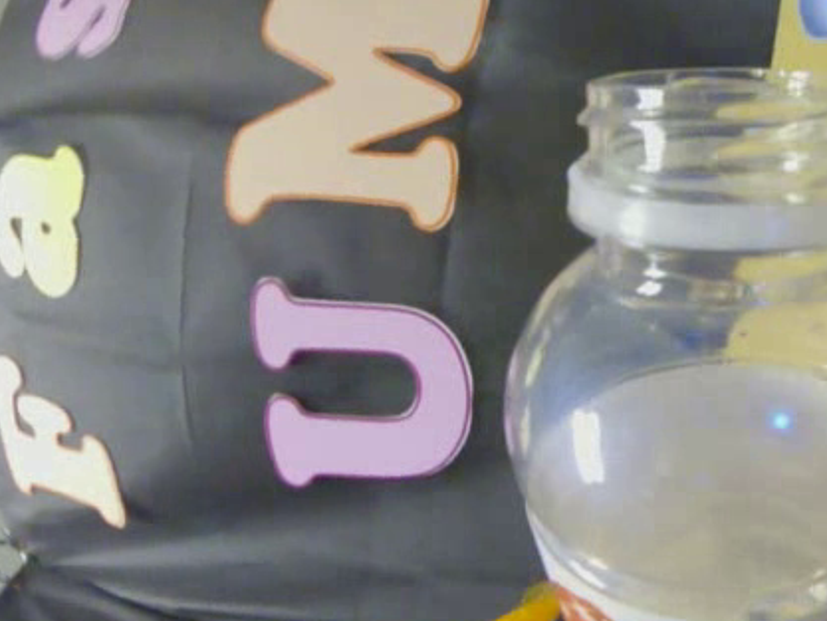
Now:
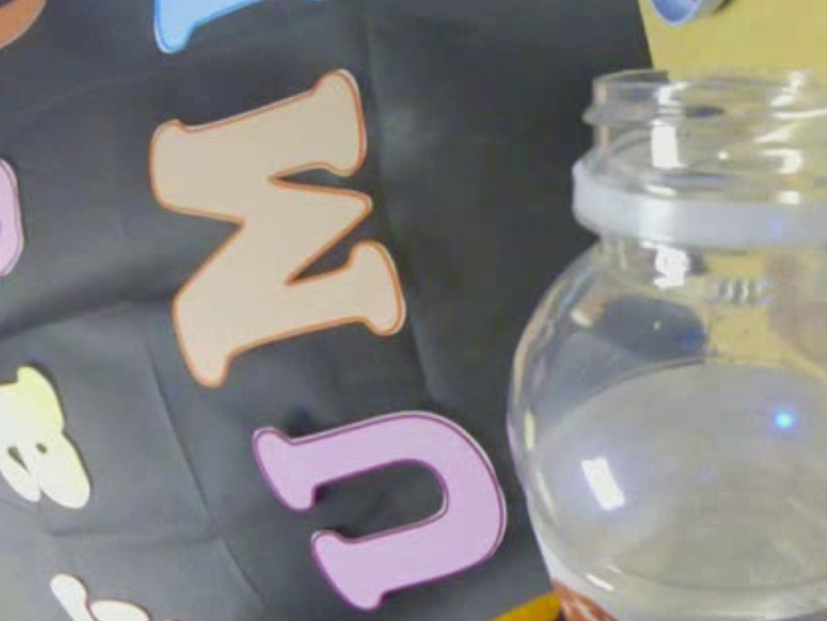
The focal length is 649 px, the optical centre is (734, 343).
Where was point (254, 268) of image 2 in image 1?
[326, 127]
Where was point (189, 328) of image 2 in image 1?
[240, 161]
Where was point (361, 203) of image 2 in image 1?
[451, 100]
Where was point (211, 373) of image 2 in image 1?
[243, 210]
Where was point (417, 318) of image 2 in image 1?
[459, 223]
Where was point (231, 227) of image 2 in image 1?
[320, 82]
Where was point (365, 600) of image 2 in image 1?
[296, 476]
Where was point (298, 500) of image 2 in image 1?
[273, 358]
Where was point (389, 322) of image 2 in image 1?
[432, 218]
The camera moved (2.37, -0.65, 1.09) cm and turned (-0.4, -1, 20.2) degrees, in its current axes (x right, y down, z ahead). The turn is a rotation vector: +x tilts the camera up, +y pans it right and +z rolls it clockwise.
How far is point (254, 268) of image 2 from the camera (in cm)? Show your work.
Same point in image 1: (326, 127)
Lens distortion: too large to triangulate
Depth ≈ 59.1 cm
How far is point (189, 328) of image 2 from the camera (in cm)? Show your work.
Same point in image 1: (240, 161)
Lens distortion: too large to triangulate
Depth ≈ 57.0 cm
